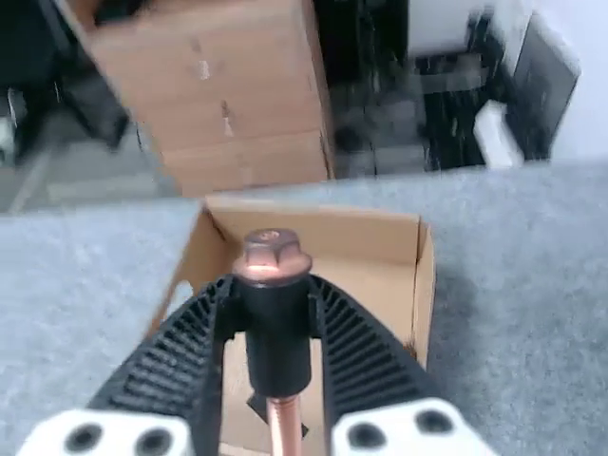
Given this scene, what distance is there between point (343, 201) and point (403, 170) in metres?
0.926

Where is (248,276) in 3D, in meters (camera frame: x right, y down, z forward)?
(-0.014, 0.015, 0.118)

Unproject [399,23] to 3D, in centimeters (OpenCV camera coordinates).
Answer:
(31.5, -61.9, 134.7)

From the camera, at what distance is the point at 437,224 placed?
39.1 centimetres

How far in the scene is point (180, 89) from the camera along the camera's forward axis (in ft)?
3.463

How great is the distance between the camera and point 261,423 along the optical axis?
321 mm

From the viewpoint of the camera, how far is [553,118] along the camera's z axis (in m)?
0.831

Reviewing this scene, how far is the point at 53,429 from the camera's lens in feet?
0.239

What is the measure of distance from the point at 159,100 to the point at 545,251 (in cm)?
97.2

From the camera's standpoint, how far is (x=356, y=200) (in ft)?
1.400

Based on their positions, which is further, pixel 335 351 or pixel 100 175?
pixel 100 175

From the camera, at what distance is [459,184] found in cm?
41.2

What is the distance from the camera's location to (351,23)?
133.7 centimetres

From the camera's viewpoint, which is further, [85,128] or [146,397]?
[85,128]

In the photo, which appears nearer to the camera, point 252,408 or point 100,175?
point 252,408

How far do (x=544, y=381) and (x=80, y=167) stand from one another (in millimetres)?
1697

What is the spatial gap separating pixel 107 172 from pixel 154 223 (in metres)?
1.270
